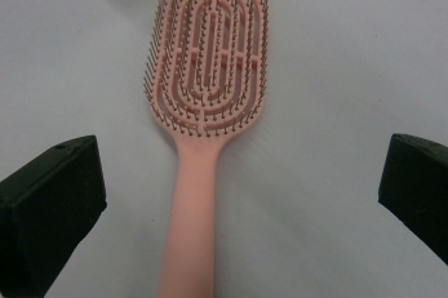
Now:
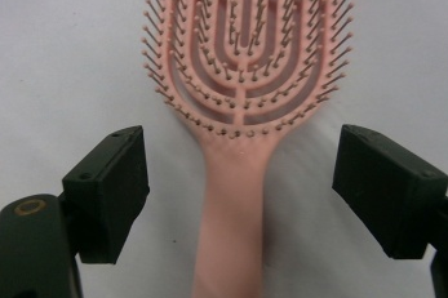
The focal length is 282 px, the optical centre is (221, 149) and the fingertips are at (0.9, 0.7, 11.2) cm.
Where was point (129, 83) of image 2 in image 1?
[129, 109]
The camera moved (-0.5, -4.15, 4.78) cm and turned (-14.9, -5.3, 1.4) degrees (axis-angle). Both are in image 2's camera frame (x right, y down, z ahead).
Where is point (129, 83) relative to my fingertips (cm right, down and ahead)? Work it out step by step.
In image 1: (129, 109)
Lens distortion: small
With the camera's turn undone = (129, 109) rotated by (14.9, 5.3, -1.4) degrees = (150, 34)
Parallax in y = 34 - 83 = -49 px
Pixels from centre = 34 - 149 = -115 px
Depth = (focal length · move down - pixels from centre · move ahead) / parallax = (282 · (-4.15) - (-115) · 4.78) / (-49) = (-1170.3 - (-549.7)) / (-49) = -620.6 / (-49) = 12.7 cm
Right of the camera = (x - centre x) · depth / focal length = (129 - 221) · 12.7 / 282 = -4.1 cm
Down from the camera = (y - centre y) · depth / focal length = (83 - 149) · 12.7 / 282 = -3.0 cm
Offset = (right, down, depth) - fingertips = (-4.1, -3.0, 12.7) - (0.9, 0.7, 11.2) = (-5.0, -3.7, 1.5) cm
Between the fingers? no
